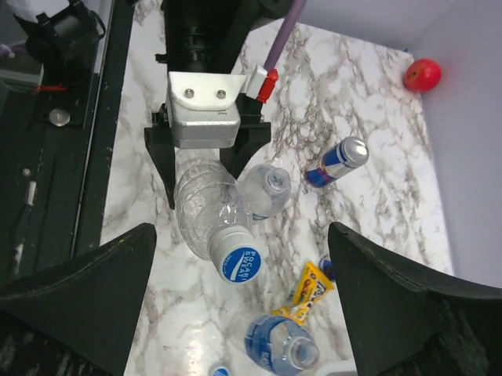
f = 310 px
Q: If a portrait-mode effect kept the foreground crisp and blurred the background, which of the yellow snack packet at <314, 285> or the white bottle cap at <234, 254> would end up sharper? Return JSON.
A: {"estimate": "the white bottle cap"}
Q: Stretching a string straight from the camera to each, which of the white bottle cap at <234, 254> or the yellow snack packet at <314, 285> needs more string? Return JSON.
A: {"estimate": "the yellow snack packet"}
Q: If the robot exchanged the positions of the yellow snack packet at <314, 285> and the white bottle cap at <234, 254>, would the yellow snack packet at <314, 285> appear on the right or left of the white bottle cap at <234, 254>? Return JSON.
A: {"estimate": "left"}
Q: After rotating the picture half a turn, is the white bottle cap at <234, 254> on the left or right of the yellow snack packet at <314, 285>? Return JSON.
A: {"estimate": "right"}
